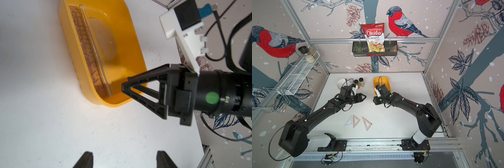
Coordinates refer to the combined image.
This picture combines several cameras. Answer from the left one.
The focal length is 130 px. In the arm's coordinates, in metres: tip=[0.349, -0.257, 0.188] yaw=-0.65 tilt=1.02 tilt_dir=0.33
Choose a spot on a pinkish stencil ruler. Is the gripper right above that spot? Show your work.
Pinkish stencil ruler: pixel (88, 50)
Where the gripper would land: (58, 140)
Gap right in the picture ≈ 0.034 m
Gap up in the picture ≈ 0.178 m
Picture right, in the arm's axes = (cos(yaw), sin(yaw)) = (cos(-0.65), sin(-0.65)) = (0.796, -0.605)
Picture up, in the arm's axes = (-sin(yaw), cos(yaw)) = (0.605, 0.796)
Move = gap right · picture right + gap up · picture up = 0.034 · (0.796, -0.605) + 0.178 · (0.605, 0.796) = (0.135, 0.121) m
Target = tip + move = (0.349, -0.257) + (0.135, 0.121) = (0.484, -0.136) m
Distance to move = √(0.135² + 0.121²) = 0.181 m
Lined up (within 0.02 m)? 0.181 ≥ 0.02, so no
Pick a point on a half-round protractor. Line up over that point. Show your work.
Half-round protractor: pixel (105, 39)
Where the gripper would land: (58, 140)
Gap right in the picture ≈ 0.078 m
Gap up in the picture ≈ 0.229 m
Picture right, in the arm's axes = (cos(yaw), sin(yaw)) = (cos(-0.65), sin(-0.65)) = (0.796, -0.605)
Picture up, in the arm's axes = (-sin(yaw), cos(yaw)) = (0.605, 0.796)
Move = gap right · picture right + gap up · picture up = 0.078 · (0.796, -0.605) + 0.229 · (0.605, 0.796) = (0.201, 0.135) m
Target = tip + move = (0.349, -0.257) + (0.201, 0.135) = (0.550, -0.122) m
Distance to move = √(0.201² + 0.135²) = 0.242 m
Lined up to begin with (within 0.02 m)? 0.242 ≥ 0.02, so no
